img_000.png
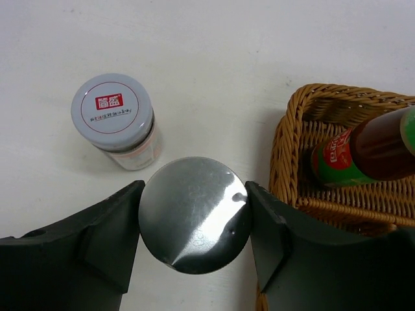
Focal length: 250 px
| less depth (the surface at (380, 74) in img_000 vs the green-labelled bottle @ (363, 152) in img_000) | the green-labelled bottle @ (363, 152) in img_000 |
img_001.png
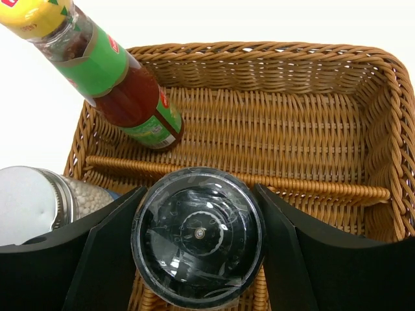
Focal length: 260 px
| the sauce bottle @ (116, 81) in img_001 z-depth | 16 cm |
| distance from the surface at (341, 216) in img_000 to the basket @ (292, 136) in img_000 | 9 cm |
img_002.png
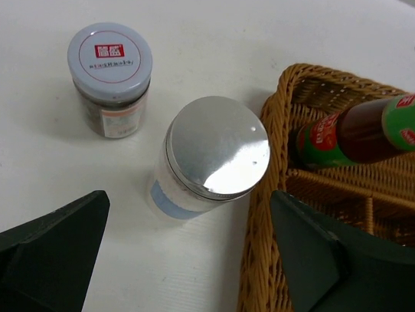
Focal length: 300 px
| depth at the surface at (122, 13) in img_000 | 33 cm |
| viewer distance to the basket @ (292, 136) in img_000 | 23 cm |
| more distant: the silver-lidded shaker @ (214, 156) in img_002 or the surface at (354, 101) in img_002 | the surface at (354, 101) in img_002 |
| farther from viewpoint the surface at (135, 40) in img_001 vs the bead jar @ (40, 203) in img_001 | the surface at (135, 40) in img_001 |
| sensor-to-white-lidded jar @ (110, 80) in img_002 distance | 21 cm |
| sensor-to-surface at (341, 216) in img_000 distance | 24 cm |
